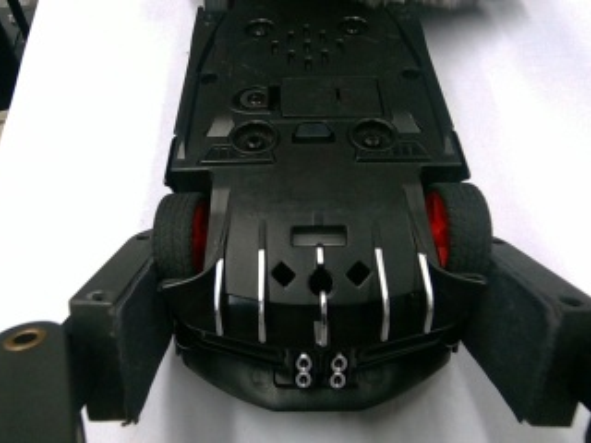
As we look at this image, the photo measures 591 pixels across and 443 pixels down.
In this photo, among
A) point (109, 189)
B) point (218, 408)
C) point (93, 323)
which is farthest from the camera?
point (109, 189)

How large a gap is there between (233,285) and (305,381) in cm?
2.3

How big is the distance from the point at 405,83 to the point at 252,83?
0.123ft

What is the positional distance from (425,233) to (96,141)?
0.116 meters

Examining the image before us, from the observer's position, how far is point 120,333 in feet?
0.204

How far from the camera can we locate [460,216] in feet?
0.260

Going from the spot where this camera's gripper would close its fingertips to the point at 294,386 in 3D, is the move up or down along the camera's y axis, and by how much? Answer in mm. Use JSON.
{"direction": "down", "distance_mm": 25}

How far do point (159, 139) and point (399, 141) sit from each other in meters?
0.086

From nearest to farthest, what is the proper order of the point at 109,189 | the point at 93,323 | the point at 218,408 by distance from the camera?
1. the point at 93,323
2. the point at 218,408
3. the point at 109,189

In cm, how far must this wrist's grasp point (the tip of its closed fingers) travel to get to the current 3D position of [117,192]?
6.5

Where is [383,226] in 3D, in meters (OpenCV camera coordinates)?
(0.016, 0.001, 0.077)

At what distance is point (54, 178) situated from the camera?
130mm

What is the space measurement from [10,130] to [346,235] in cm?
13.4

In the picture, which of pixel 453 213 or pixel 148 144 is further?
pixel 148 144

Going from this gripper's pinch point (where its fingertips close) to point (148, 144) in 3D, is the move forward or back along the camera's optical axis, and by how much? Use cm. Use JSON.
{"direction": "forward", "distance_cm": 2.4}

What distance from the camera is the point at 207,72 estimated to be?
0.101 m

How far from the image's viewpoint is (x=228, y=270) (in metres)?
0.072

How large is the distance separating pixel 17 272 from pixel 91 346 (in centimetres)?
7.4

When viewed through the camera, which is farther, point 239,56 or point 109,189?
point 109,189

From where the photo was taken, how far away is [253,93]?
0.317 feet

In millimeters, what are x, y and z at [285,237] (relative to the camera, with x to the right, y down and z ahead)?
(-2, 3, 75)

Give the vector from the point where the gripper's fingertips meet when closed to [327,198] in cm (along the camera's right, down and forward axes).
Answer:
(0.4, -1.1, -3.3)

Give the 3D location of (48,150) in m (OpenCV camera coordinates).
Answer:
(-0.086, -0.025, 0.135)

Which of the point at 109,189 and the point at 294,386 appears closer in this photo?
the point at 294,386

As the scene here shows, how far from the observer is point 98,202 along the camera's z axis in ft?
0.415

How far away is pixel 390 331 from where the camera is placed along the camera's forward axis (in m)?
0.072

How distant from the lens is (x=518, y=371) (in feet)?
0.232
